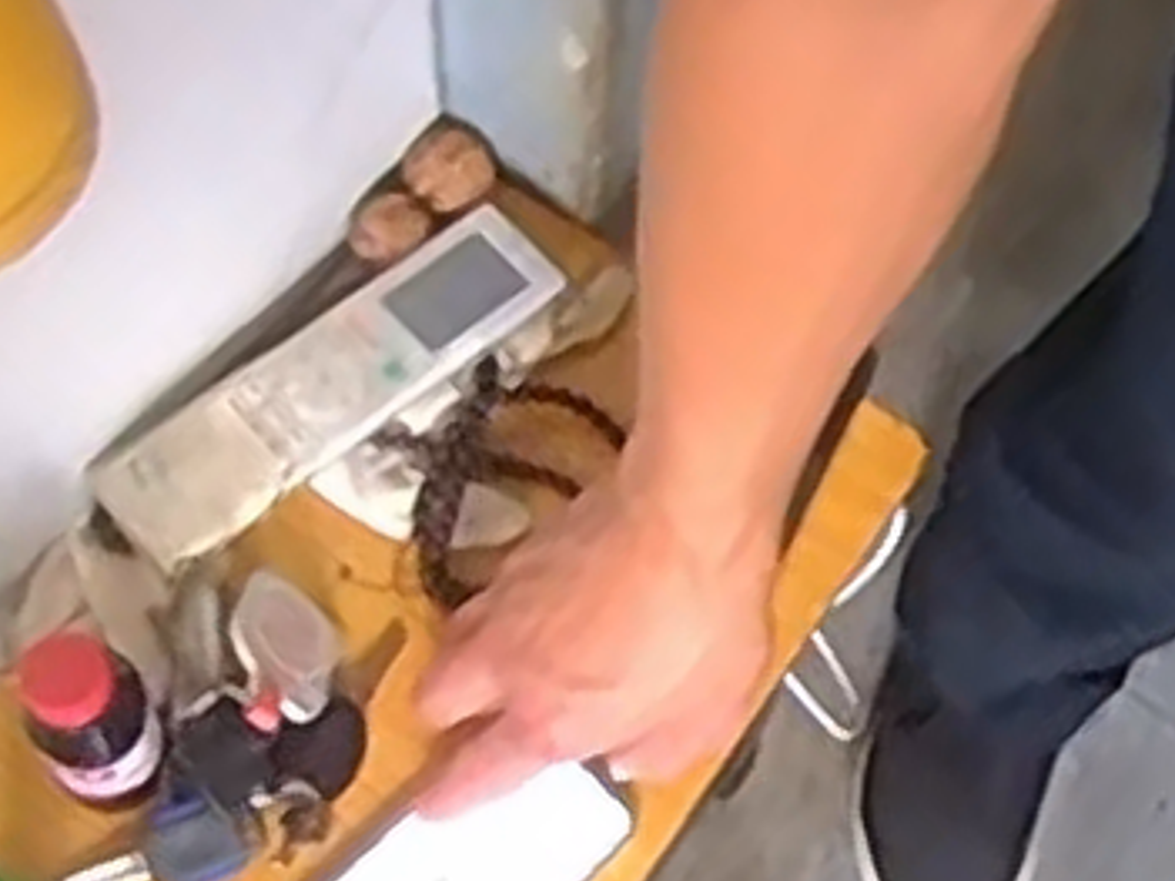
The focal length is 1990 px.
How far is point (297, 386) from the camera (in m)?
0.74
